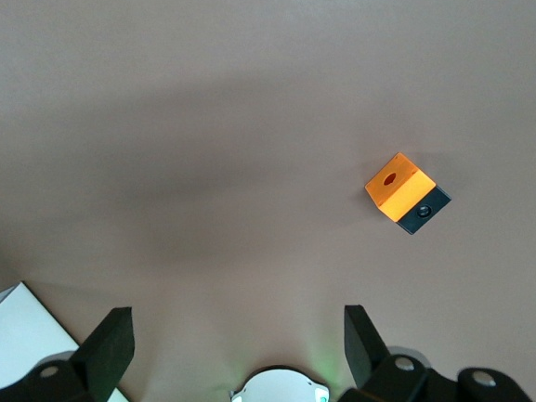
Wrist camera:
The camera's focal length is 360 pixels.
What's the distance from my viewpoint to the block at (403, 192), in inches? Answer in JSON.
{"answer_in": 17.9}
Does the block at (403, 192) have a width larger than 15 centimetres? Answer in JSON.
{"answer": false}
